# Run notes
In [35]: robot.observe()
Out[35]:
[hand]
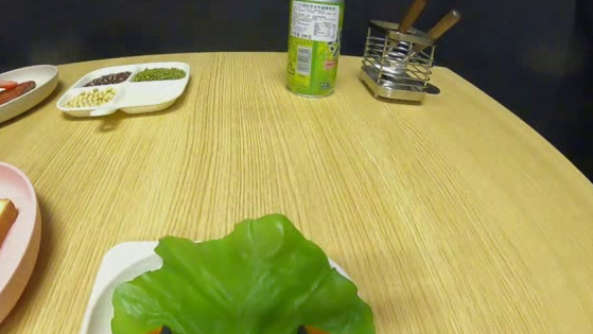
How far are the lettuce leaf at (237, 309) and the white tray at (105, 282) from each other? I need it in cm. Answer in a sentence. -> It's about 8.0 centimetres.
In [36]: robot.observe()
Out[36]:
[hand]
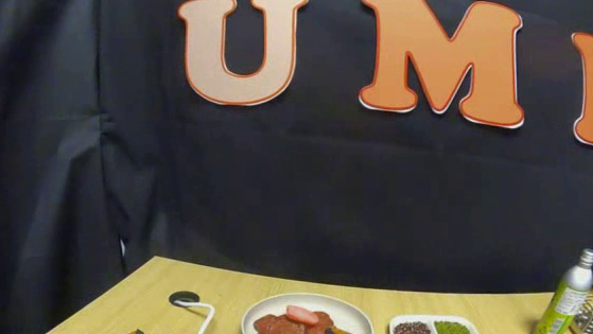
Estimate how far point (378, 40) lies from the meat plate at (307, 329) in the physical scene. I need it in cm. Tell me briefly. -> Close to 65.2 centimetres.
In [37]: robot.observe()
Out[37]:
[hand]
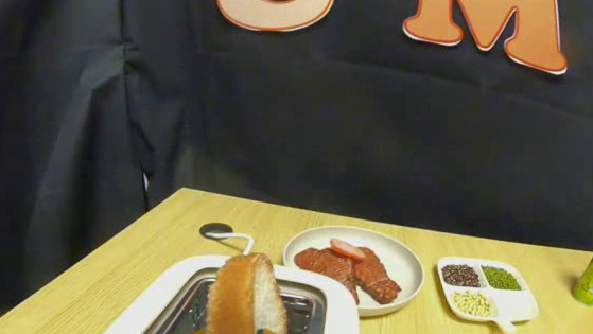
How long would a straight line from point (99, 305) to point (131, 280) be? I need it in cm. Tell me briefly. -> 6.8 centimetres
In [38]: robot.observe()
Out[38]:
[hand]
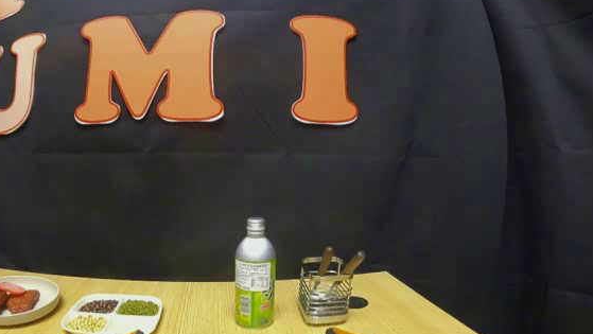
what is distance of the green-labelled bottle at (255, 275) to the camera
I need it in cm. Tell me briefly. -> Looks like 48.9 centimetres.
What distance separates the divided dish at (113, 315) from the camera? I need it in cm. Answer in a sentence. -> The depth is 47.5 centimetres.
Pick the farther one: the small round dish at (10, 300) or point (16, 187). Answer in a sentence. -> Point (16, 187) is farther.
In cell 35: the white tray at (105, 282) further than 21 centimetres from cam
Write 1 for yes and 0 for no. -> 0
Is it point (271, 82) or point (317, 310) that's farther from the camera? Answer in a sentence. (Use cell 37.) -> Point (271, 82) is further.
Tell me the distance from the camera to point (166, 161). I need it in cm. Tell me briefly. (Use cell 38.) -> 76.9 centimetres or so.
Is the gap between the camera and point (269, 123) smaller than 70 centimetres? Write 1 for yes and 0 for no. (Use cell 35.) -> 1
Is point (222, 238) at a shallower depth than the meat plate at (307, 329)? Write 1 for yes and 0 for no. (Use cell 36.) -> 0
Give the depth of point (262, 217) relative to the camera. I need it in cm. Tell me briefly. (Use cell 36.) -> 84.5 centimetres from the camera.
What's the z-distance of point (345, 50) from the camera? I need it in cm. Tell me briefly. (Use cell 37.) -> 70.4 centimetres.
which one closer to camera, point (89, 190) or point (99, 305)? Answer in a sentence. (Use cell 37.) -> Point (99, 305) is closer.
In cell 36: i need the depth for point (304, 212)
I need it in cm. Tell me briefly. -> Roughly 81.1 centimetres from the viewpoint.
